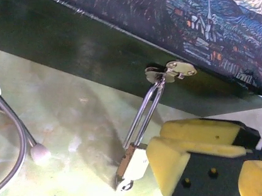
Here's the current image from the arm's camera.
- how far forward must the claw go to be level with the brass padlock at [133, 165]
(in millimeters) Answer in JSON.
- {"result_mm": 65}
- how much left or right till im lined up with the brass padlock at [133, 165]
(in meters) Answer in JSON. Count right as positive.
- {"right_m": 0.013}
